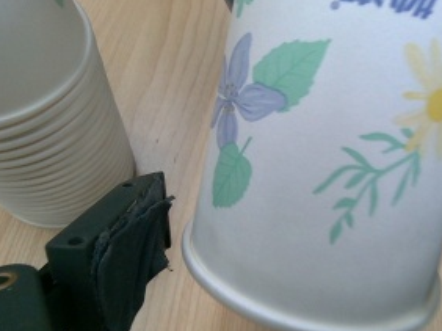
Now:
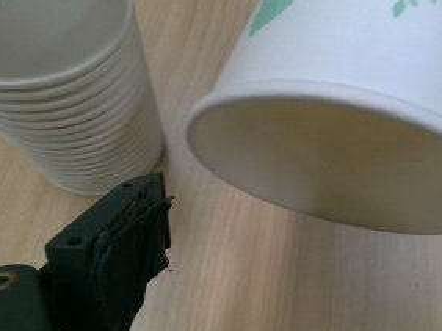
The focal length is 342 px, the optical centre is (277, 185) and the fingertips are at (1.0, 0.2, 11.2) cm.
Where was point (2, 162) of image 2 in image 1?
out of view
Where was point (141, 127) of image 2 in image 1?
[110, 156]
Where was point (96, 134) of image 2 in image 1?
[60, 168]
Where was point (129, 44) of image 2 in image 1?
[91, 75]
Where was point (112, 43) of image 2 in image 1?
[73, 76]
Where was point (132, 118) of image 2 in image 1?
[99, 147]
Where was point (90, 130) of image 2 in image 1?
[54, 165]
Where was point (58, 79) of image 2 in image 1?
[15, 117]
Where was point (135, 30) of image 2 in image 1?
[97, 61]
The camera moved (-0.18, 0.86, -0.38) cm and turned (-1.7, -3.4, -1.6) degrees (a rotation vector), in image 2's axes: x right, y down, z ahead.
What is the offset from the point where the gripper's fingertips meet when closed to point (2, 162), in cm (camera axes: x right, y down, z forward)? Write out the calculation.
Match in image 1: out of view, so can't triangulate
Depth by eye ~ 19.1 cm
Right of the camera ~ -15.6 cm
Down from the camera ~ -1.3 cm
Offset = (right, down, depth) - fingertips = (-15.6, -1.3, 19.1) - (1.0, 0.2, 11.2) = (-16.6, -1.5, 7.9) cm
If I closed now, would that point be between the fingertips? no
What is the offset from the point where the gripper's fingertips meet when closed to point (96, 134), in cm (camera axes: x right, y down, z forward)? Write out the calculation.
Match in image 1: (60, 168)
Lens distortion: small
With the camera's turn undone = (60, 168) rotated by (1.7, 3.4, 1.6) degrees = (88, 153)
Parallax in y = 153 - 134 = 19 px
Pixels from centre = 153 - 185 = -32 px
Depth = (focal length * move down - pixels from centre * move ahead) / parallax = (342 * 0.86 - (-32) * (-0.38)) / 19 = (294.12 - 12.16) / 19 = 281.96 / 19 = 14.8 cm
Right of the camera = (x - centre x) * depth / focal length = (96 - 277) * 14.8 / 342 = -7.8 cm
Down from the camera = (y - centre y) * depth / focal length = (134 - 185) * 14.8 / 342 = -2.2 cm
Offset = (right, down, depth) - fingertips = (-7.8, -2.2, 14.8) - (1.0, 0.2, 11.2) = (-8.8, -2.4, 3.6) cm
If I closed now, would that point be between the fingertips? no
